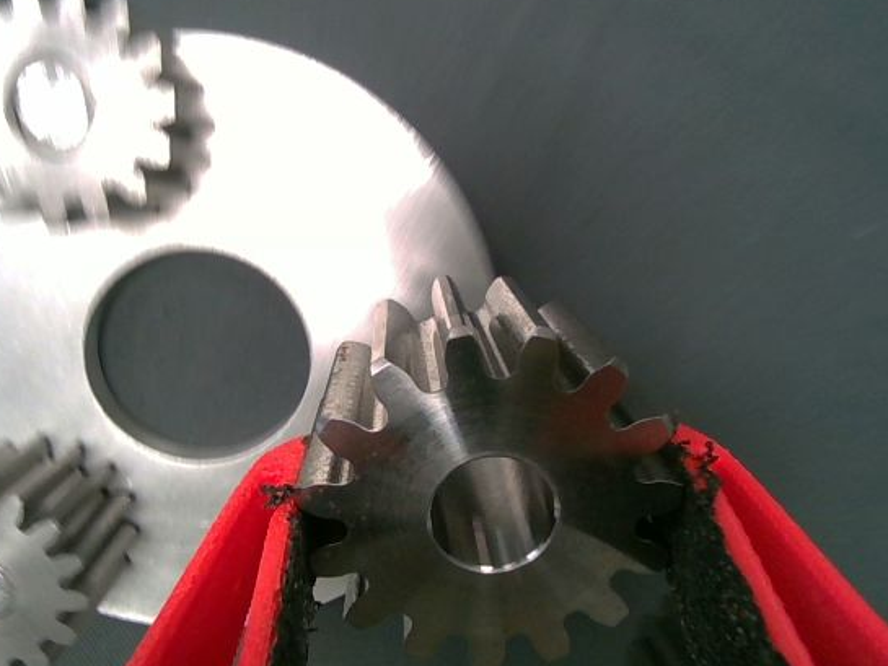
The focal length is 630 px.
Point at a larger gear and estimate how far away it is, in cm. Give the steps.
Position in the image: (455, 425)
Opposite edges: (316, 427), (646, 516)
Apparent size = sqrt((646 - 316)**2 + (516 - 427)**2) = 342 px
Real size ~ 4.3 cm
Depth = focal length * real size / apparent size = 630 * 4.3 / 342 = 7.9 cm
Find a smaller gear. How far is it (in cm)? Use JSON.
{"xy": [52, 101], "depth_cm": 10.8}
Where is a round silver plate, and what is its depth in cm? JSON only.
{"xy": [320, 191], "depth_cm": 13.9}
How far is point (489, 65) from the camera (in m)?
0.145
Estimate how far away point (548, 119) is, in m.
0.149
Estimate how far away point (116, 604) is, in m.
0.149
